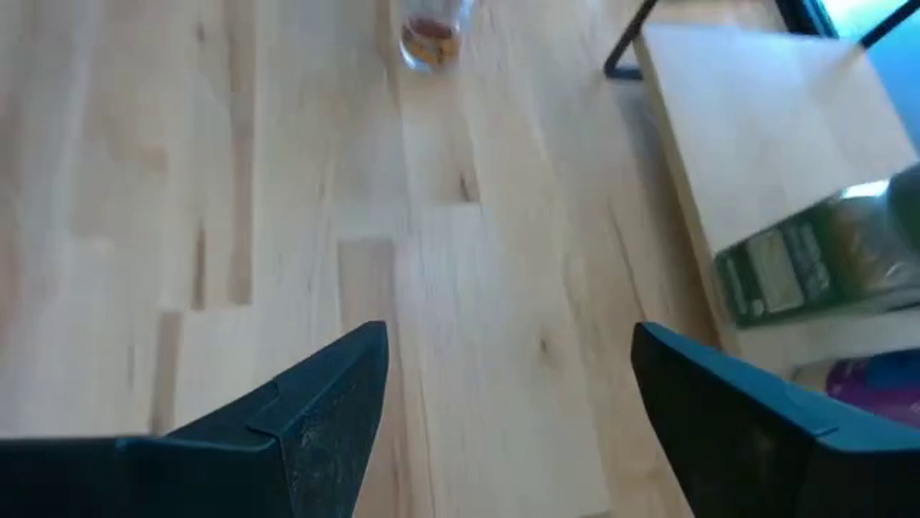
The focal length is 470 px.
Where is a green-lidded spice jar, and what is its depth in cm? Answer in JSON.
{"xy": [831, 261], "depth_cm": 18.4}
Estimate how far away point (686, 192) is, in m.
0.277
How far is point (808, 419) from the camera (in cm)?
6.2
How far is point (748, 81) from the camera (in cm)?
31.6
